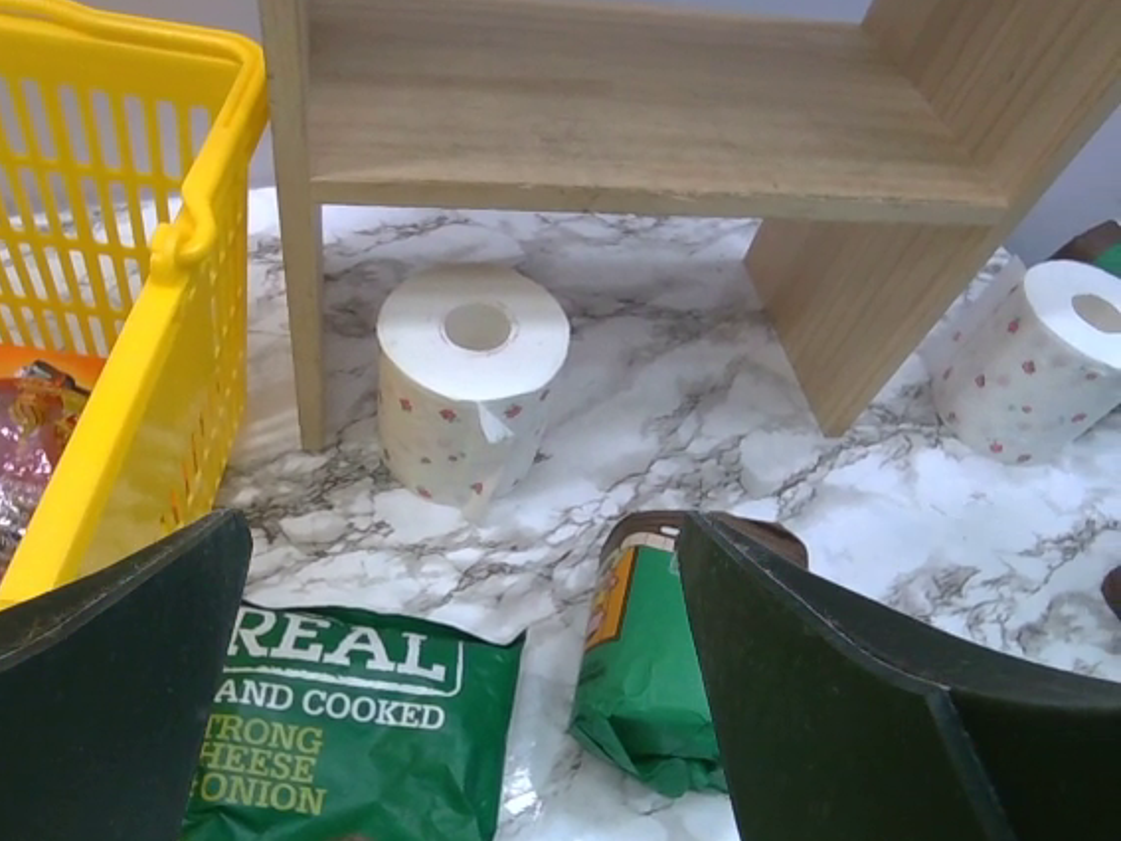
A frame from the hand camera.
In reality, the roll near x=473, y=335 is 98 mm wide.
The length of the roll near x=473, y=335 is about 156 mm.
The range from the camera to the dark green package near x=354, y=756 is 370 mm.
From the look of it, the roll near x=473, y=335 is 456 mm from the camera.
